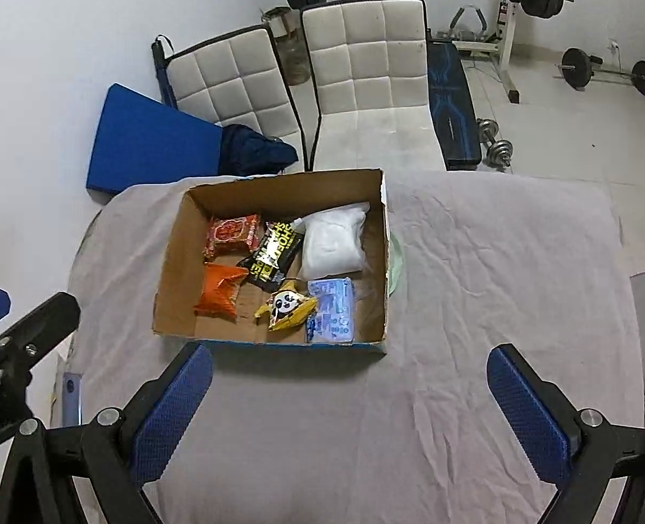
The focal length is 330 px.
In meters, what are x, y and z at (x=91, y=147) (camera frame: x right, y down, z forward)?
(-0.596, -0.280, 0.651)

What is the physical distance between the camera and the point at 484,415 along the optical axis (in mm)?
383

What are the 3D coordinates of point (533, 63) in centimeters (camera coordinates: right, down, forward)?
(145.9, -140.0, 165.6)

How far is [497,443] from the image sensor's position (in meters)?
0.360

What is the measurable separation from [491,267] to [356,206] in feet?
0.776

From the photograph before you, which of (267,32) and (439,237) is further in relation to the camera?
(267,32)

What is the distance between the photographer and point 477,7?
4.615 ft

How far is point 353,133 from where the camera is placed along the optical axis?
104.9cm

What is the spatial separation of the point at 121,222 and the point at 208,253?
0.274m

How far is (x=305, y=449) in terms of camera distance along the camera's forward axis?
16.30 inches

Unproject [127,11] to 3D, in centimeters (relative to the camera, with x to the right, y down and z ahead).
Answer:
(-59.9, -72.1, 63.3)

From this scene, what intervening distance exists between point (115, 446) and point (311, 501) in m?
0.432

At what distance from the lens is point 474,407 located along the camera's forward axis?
391 millimetres

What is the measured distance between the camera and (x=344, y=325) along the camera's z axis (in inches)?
17.21

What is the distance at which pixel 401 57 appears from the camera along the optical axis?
897 mm

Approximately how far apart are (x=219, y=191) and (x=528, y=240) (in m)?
0.522

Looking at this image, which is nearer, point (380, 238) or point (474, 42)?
point (380, 238)

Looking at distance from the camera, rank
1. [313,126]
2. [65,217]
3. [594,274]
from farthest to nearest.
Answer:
1. [313,126]
2. [65,217]
3. [594,274]

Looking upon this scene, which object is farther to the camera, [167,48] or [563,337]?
[167,48]

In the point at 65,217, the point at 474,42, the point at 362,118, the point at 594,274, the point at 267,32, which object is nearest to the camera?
the point at 594,274

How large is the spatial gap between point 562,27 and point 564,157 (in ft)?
3.758

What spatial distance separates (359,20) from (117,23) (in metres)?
0.731

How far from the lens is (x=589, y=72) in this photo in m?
1.305
